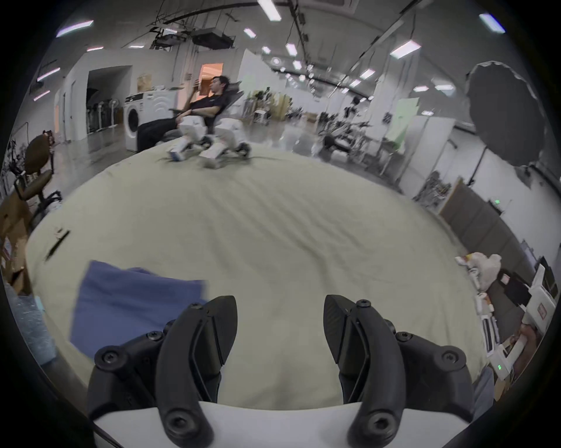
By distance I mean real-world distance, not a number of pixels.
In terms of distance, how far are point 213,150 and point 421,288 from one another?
83.0 centimetres

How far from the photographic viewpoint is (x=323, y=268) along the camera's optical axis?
1.061 feet

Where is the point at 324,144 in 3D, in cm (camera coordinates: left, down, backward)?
(-102.5, -190.3, -355.7)

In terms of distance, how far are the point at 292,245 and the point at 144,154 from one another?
0.768 meters

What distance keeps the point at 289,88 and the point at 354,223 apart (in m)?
6.932

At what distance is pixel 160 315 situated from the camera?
0.167 meters

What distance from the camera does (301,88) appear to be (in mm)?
4979

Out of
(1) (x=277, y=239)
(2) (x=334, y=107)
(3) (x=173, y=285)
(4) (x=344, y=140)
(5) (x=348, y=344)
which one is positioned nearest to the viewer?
(5) (x=348, y=344)

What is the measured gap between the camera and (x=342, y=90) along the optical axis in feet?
15.538

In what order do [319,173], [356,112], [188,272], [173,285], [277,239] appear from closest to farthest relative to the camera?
[173,285] < [188,272] < [277,239] < [319,173] < [356,112]

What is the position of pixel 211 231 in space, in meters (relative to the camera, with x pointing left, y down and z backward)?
(0.144, 0.014, -0.323)

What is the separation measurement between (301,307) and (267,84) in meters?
7.163

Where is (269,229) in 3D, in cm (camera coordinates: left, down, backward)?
(2.5, 1.2, -37.2)

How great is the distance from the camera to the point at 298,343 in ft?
0.657

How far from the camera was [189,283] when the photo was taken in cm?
22.2

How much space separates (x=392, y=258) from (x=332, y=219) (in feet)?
0.723

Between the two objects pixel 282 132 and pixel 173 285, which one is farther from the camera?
pixel 282 132

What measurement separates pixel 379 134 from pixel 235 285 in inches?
234.89

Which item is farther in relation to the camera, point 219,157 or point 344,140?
point 344,140

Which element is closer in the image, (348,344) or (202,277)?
(348,344)

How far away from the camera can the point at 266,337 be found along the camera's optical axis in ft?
0.649

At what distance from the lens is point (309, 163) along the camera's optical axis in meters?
0.846

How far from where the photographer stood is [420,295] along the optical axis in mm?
319
